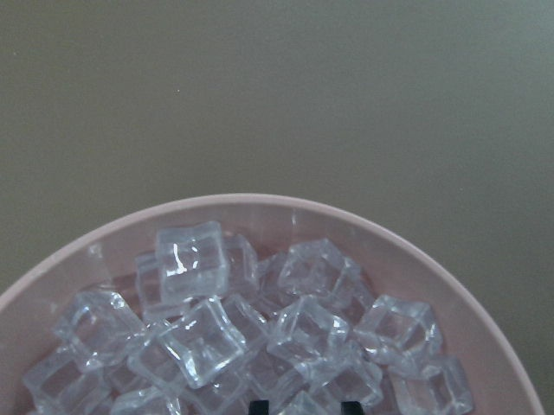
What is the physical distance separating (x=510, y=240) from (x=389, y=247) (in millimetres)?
149

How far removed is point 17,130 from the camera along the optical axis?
0.230 meters

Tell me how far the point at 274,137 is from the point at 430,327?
14.2cm

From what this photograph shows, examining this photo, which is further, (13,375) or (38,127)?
(38,127)

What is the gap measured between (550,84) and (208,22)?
23.9 centimetres

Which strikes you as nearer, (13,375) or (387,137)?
(13,375)

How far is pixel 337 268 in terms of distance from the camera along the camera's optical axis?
0.162 m

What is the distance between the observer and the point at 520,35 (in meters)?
0.287

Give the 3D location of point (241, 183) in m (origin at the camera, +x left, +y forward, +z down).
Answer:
(0.021, 0.238, -0.015)

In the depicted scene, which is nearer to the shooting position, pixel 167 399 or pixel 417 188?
pixel 167 399

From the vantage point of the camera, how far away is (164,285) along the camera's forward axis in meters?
0.150

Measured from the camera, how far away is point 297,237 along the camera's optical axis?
158 millimetres

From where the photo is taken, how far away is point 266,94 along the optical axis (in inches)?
9.96

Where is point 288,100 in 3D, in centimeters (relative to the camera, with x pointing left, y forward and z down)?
(-0.7, 25.4, -6.9)

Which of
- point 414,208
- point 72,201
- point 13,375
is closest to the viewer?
point 13,375

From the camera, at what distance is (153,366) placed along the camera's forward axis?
154 millimetres

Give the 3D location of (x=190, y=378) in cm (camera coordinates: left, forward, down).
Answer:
(3.3, 15.2, 6.4)

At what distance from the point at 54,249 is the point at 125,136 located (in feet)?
0.245

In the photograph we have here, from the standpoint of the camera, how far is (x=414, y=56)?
0.272 meters

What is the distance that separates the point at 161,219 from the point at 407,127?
182 millimetres

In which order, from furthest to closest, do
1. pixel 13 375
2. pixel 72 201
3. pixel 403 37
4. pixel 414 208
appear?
1. pixel 403 37
2. pixel 414 208
3. pixel 72 201
4. pixel 13 375

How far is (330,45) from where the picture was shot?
26.7 centimetres

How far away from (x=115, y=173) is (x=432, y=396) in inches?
7.68
